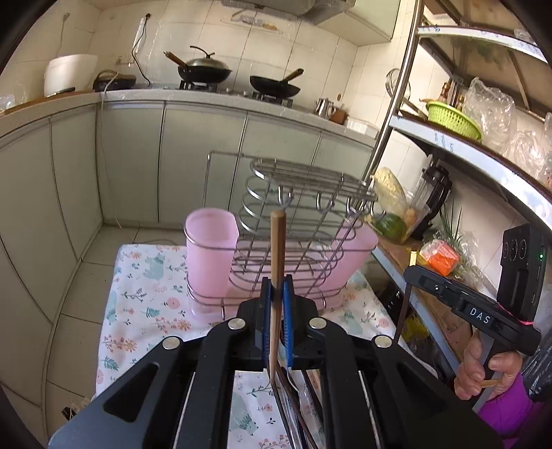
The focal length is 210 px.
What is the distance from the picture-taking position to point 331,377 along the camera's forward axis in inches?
2.05

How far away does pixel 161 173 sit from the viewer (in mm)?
934

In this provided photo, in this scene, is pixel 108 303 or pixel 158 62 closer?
pixel 108 303

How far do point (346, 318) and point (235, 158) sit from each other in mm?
883

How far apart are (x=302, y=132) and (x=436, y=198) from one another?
709 mm

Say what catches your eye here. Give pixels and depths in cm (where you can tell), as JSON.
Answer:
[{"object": "counter", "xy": [207, 97], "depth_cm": 78.2}, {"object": "floral cloth", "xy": [145, 301], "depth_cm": 27.9}, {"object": "wire rack", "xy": [300, 214]}, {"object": "plain wooden chopstick", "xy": [277, 249], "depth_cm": 10.2}]

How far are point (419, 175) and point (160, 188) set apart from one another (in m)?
1.311

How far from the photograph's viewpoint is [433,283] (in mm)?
157

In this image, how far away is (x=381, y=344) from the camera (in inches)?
2.54

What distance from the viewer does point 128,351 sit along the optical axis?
0.672 feet

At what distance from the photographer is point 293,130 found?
3.232ft

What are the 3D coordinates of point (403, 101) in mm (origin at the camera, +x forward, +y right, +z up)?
(543, 444, 439)

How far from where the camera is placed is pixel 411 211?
0.614 m

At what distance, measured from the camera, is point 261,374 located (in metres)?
0.248

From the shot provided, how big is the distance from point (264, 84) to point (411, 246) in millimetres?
1088

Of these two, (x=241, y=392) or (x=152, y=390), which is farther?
(x=241, y=392)

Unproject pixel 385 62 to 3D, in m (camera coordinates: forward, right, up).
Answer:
(0.949, 0.724, 1.096)

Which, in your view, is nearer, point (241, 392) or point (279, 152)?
point (241, 392)
